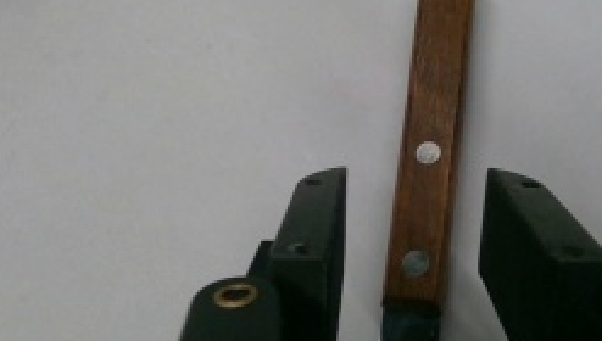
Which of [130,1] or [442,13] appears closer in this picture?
[442,13]

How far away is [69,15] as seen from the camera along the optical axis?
0.197 meters

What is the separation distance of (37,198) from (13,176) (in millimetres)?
13

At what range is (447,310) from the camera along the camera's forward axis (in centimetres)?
11.6

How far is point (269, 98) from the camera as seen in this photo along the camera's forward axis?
0.516ft

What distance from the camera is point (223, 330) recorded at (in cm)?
6.2

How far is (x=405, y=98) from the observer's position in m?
0.134

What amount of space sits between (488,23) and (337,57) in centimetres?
4.6

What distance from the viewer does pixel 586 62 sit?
0.136 metres

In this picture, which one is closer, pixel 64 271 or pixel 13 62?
pixel 64 271

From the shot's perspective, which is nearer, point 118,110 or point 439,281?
point 439,281

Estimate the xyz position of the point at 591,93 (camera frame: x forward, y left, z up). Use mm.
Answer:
(132, -76, 20)

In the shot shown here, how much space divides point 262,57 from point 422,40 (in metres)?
0.052

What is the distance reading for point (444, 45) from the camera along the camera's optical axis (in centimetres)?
13.7

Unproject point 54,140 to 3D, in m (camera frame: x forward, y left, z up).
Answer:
(0.170, 0.074, 0.009)

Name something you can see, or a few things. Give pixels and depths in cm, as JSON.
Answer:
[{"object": "knife", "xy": [430, 171], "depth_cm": 12.2}]

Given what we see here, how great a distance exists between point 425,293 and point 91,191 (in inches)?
3.90

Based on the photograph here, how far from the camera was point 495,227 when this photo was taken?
0.088 metres
